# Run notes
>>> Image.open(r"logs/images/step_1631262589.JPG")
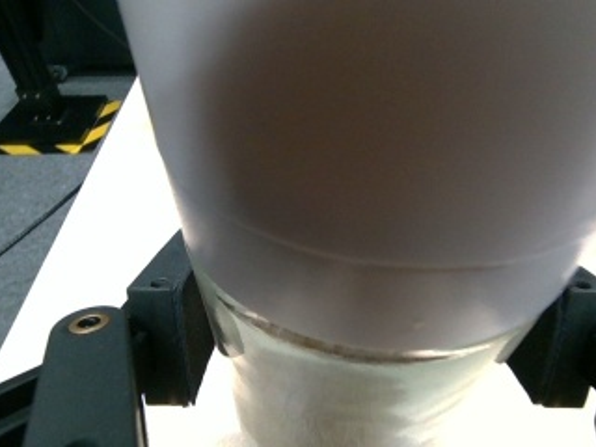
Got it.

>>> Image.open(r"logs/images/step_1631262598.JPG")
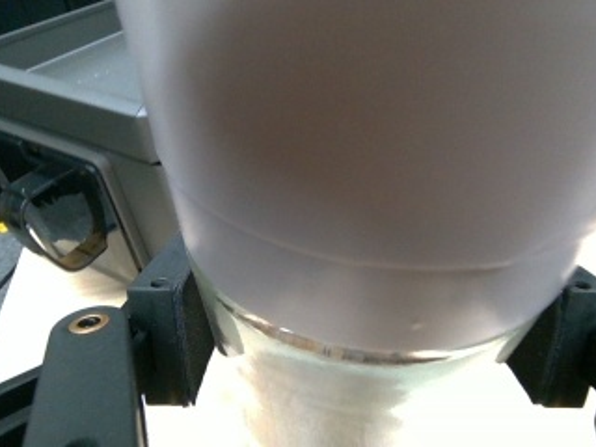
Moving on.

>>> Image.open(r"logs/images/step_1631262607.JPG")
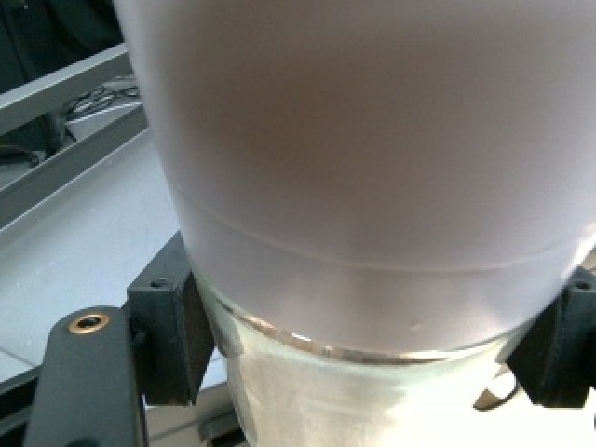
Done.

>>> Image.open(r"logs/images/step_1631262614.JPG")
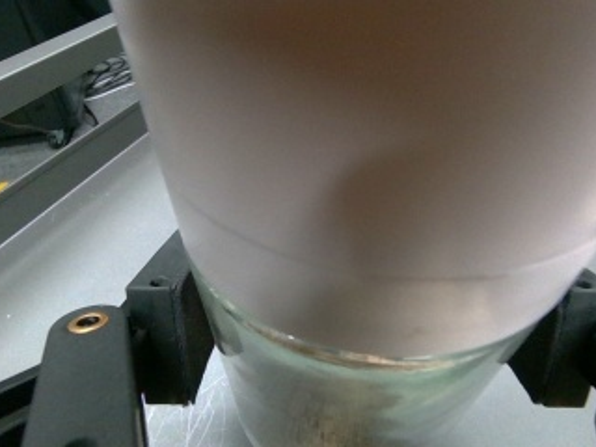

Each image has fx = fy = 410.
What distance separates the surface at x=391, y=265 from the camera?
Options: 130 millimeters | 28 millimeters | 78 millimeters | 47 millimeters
47 millimeters

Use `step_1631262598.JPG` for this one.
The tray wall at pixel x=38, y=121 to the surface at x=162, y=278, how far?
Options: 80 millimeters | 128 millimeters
128 millimeters

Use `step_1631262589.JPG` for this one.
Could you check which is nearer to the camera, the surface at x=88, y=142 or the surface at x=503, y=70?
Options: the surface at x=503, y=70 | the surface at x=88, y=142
the surface at x=503, y=70

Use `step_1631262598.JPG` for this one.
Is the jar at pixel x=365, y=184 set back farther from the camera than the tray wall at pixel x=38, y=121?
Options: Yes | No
No

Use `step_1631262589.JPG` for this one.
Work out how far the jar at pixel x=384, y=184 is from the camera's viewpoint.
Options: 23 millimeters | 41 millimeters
41 millimeters

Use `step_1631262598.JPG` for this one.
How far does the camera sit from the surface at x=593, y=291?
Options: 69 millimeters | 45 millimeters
69 millimeters

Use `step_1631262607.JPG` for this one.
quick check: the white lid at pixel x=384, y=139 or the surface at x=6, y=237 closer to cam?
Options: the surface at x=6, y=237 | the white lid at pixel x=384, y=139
the white lid at pixel x=384, y=139

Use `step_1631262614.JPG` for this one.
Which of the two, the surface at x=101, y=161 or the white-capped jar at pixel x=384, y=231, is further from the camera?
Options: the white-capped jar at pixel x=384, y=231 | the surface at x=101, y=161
the surface at x=101, y=161

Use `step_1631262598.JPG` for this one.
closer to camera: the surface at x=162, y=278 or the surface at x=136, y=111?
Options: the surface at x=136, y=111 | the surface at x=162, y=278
the surface at x=162, y=278

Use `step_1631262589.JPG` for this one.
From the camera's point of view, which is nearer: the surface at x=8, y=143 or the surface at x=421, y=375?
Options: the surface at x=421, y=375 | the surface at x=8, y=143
the surface at x=421, y=375

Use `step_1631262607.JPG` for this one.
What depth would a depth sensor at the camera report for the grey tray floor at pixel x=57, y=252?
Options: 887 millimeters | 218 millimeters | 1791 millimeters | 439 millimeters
218 millimeters

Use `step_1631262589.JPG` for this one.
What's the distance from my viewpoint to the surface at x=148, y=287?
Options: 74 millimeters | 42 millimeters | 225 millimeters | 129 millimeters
74 millimeters

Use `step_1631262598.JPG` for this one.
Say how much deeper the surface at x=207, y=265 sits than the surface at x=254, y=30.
27 millimeters

